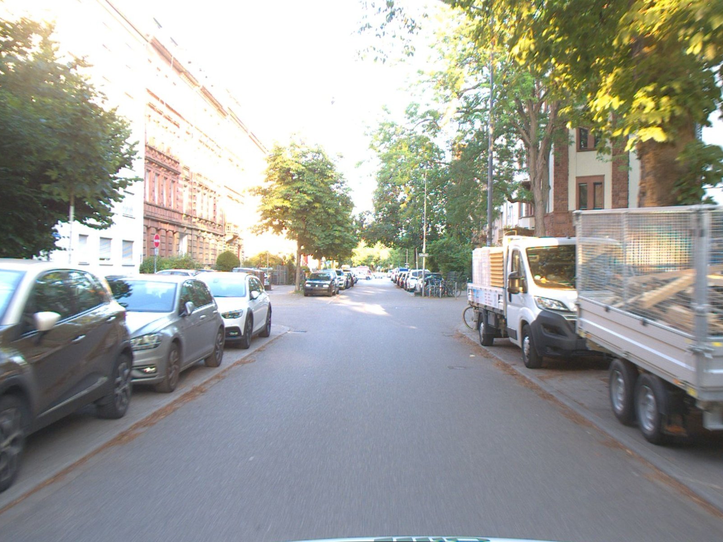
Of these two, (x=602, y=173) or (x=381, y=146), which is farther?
(x=602, y=173)

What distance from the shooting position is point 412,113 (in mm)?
39824

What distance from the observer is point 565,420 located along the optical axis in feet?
25.4

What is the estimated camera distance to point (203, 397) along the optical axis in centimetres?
933

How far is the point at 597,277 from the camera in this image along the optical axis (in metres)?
8.18

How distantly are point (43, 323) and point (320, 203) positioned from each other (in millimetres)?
41361

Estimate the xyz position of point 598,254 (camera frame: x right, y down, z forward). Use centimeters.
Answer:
(269, -17, 819)

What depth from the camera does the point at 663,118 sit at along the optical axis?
914 centimetres

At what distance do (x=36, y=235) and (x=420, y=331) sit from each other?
9.63 m

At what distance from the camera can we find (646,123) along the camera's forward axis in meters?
9.19

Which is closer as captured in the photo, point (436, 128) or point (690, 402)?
point (690, 402)

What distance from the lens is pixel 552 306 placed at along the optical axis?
11705 millimetres

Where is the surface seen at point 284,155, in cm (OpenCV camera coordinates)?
(-512, -734, 4862)

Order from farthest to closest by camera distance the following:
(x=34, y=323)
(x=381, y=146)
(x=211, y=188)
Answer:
(x=211, y=188) > (x=381, y=146) > (x=34, y=323)

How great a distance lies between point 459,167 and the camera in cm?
4523

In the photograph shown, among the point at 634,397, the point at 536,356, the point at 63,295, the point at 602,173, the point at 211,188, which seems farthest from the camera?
the point at 211,188

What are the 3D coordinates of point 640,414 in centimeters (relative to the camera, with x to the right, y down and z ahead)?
(279, 137, 719)

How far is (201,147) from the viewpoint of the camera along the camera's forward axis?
61.1m

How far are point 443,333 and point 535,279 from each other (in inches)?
288

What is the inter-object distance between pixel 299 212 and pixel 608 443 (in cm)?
4088

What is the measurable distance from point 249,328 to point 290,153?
3232 centimetres

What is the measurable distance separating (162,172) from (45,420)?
153 ft

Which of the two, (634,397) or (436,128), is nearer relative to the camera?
(634,397)
